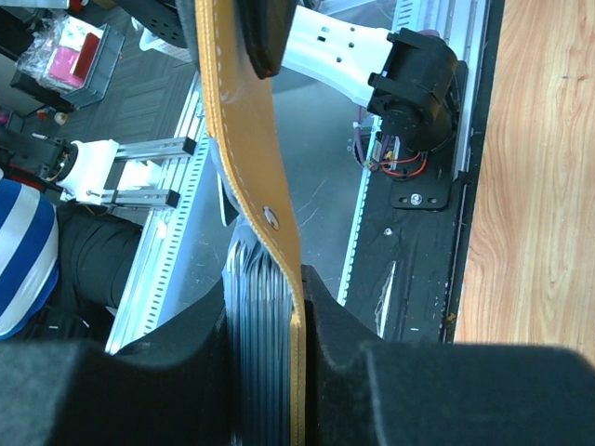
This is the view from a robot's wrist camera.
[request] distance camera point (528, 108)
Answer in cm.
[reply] approximately 44.5 cm
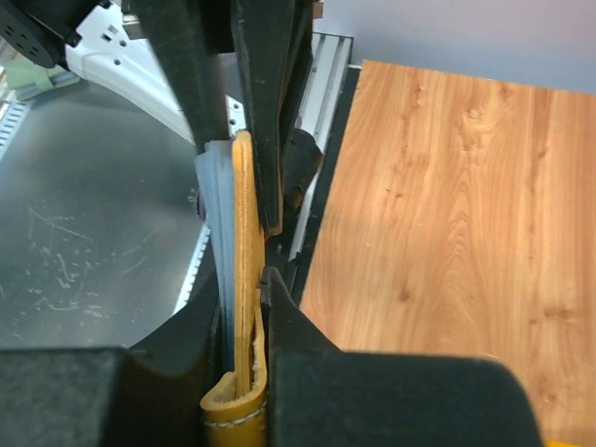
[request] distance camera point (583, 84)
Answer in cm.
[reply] approximately 62.4 cm
